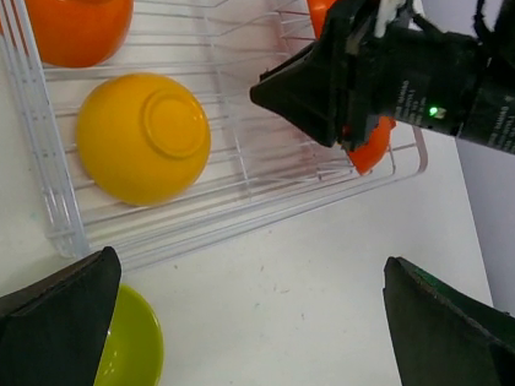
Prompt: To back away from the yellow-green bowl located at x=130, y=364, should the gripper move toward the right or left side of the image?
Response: right

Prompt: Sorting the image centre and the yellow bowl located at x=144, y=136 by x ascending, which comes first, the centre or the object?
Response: the object

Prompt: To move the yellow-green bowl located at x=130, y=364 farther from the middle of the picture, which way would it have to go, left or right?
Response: left

